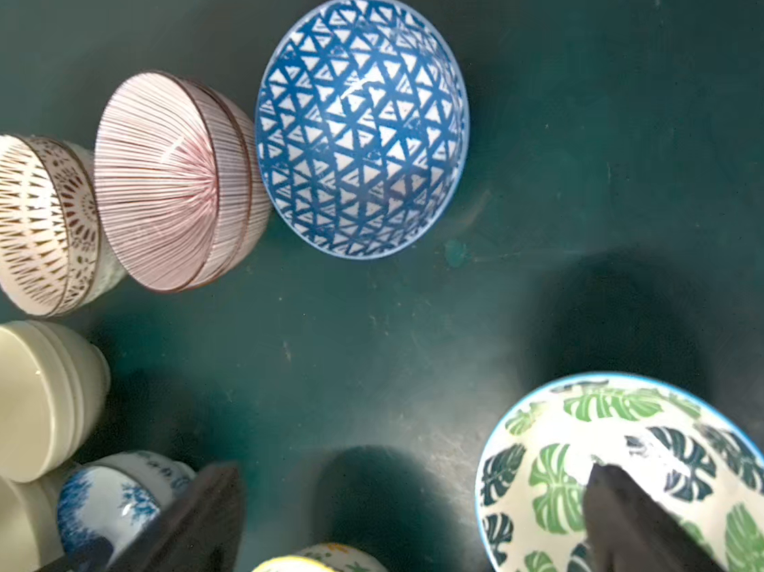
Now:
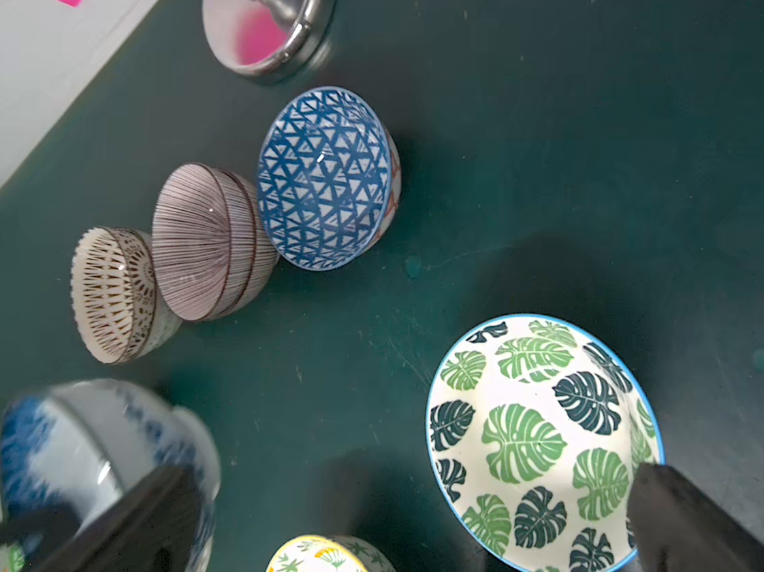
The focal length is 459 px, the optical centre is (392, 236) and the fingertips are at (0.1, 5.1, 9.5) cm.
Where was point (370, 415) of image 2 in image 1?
[375, 413]
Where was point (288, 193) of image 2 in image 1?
[296, 134]
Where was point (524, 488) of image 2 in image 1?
[573, 541]
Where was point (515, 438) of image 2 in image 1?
[565, 481]
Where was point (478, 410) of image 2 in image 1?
[529, 449]
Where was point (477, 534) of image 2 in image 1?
out of view
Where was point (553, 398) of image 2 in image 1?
[624, 447]
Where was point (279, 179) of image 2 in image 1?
[286, 114]
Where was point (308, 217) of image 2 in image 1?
[320, 170]
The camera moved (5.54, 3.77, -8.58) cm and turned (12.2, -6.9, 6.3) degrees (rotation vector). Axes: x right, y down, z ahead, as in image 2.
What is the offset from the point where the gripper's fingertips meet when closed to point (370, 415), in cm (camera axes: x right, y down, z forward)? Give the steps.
Same point in image 1: (375, 413)
Lens distortion: small
Corrected for the turn = (375, 413) rotated by (-12.2, 6.9, -6.3) degrees = (460, 536)
Parallax in y = 536 - 415 = 121 px
Pixels from centre = 536 - 236 = 300 px
Depth = (focal length * move down - pixels from centre * move ahead) / parallax = (459 * 3.77 - 300 * (-8.58)) / 121 = (1730.43 - (-2574)) / 121 = 4304.43 / 121 = 35.6 cm
Right of the camera: about -1.8 cm
Down from the camera: about 12.9 cm
From the fingertips = (right, down, depth) - fingertips = (-1.8, 12.9, 35.6) - (0.1, 5.1, 9.5) = (-1.9, 7.8, 26.1) cm
Between the fingers? no
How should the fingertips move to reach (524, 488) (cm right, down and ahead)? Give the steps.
Same point in image 1: (573, 541)
Lens distortion: small
Corrected for the turn = (573, 541) rotated by (-12.2, 6.9, -6.3) degrees = (734, 705)
Parallax in y = 705 - 488 = 217 px
Pixels from centre = 705 - 236 = 469 px
Depth = (focal length * move down - pixels from centre * move ahead) / parallax = (459 * 3.77 - 469 * (-8.58)) / 217 = (1730.43 - (-4024.02)) / 217 = 5754.45 / 217 = 26.5 cm
Right of the camera: about 7.6 cm
Down from the camera: about 13.6 cm
From the fingertips = (right, down, depth) - fingertips = (7.6, 13.6, 26.5) - (0.1, 5.1, 9.5) = (7.5, 8.5, 17.0) cm
Between the fingers? no
